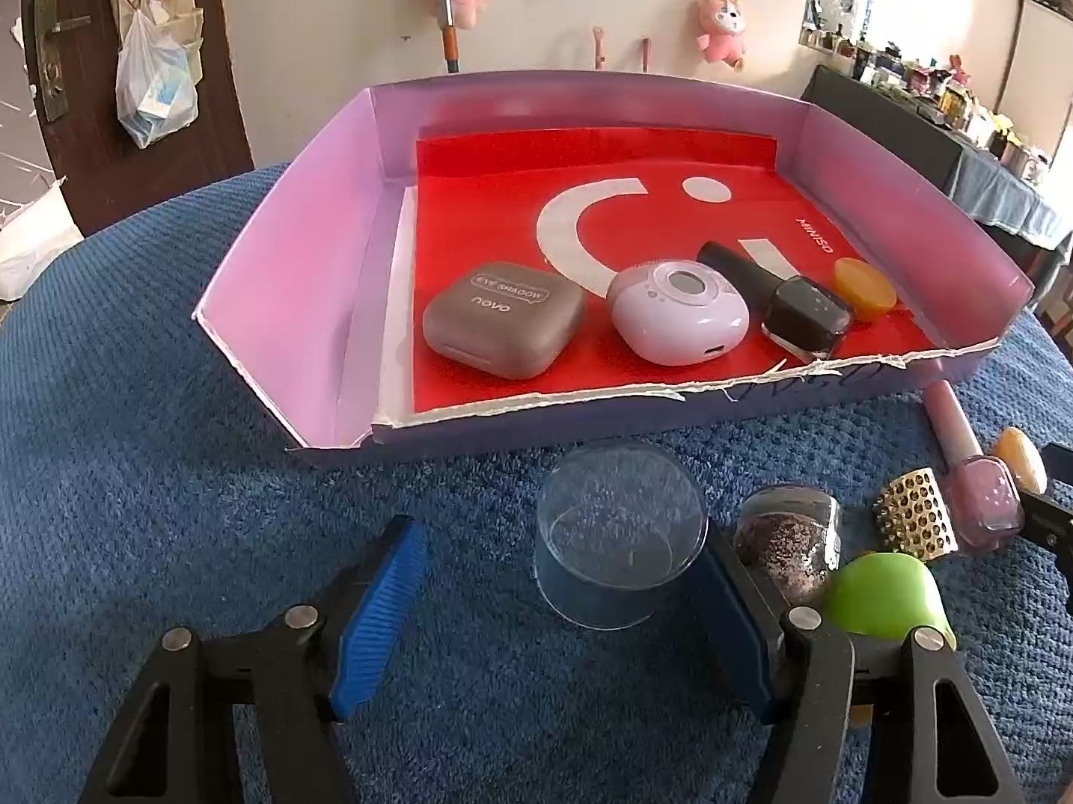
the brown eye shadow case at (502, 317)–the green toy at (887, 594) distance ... 14 cm
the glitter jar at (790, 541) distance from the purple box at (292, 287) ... 16 cm
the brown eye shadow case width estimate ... 5 cm
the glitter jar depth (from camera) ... 10 cm
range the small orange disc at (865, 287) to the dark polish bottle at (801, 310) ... 6 cm
